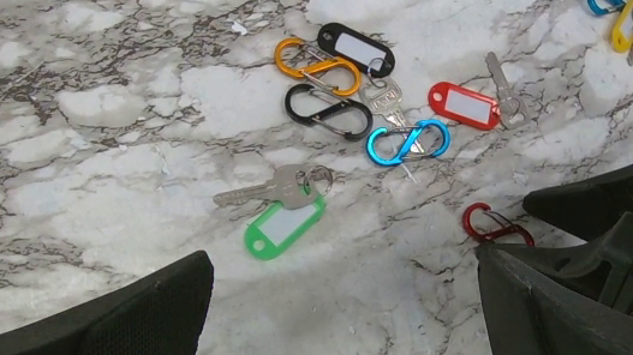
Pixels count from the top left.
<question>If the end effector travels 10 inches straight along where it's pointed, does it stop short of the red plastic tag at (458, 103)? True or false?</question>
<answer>False</answer>
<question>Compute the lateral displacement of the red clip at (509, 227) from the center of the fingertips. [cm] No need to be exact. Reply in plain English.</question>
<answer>Laterally, the red clip at (509, 227) lies away from the gripper tips by 10 centimetres right.</answer>
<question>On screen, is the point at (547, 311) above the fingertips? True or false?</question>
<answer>False.</answer>
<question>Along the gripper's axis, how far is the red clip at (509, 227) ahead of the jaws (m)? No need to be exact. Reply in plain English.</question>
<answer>Measured along the approach axis, the fingertips are short of the red clip at (509, 227) by 0.09 metres.</answer>
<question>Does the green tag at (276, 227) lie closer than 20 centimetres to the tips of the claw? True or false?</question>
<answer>True</answer>
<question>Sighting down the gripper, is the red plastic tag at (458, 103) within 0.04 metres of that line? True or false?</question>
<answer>False</answer>
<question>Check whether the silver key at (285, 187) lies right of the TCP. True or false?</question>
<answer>False</answer>
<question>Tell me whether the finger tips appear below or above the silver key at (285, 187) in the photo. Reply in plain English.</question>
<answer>The finger tips appear below the silver key at (285, 187) in the photo.</answer>
